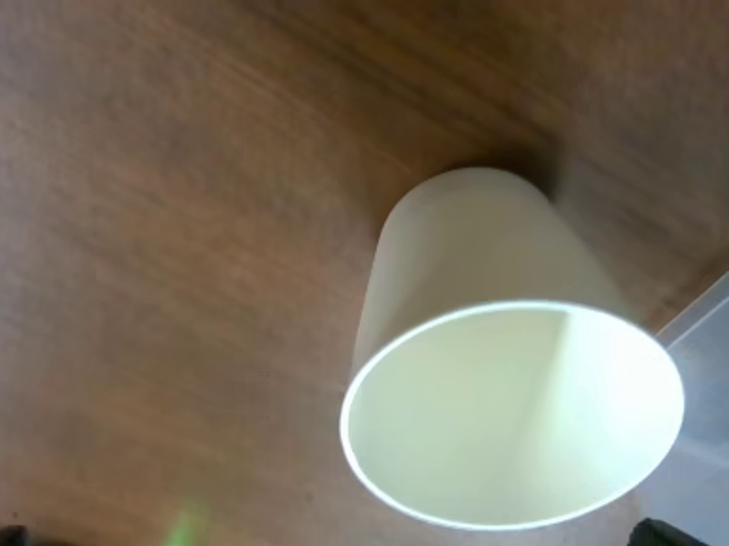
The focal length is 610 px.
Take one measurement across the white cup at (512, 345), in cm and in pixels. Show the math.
Actual span ≈ 7.4 cm
Opposite edges: (353, 467), (606, 274)
Span in the image = √((606 - 353)² + (467 - 274)²) = 318 px
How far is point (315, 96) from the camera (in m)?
0.175
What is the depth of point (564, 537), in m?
0.311
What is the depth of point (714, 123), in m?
0.174
